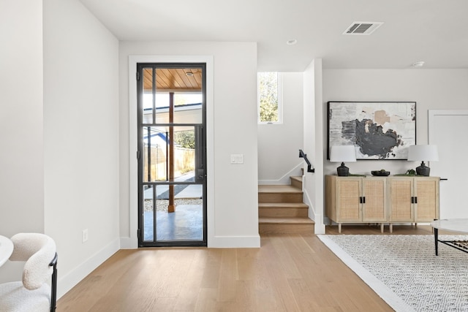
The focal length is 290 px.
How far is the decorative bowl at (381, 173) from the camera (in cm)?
454.7
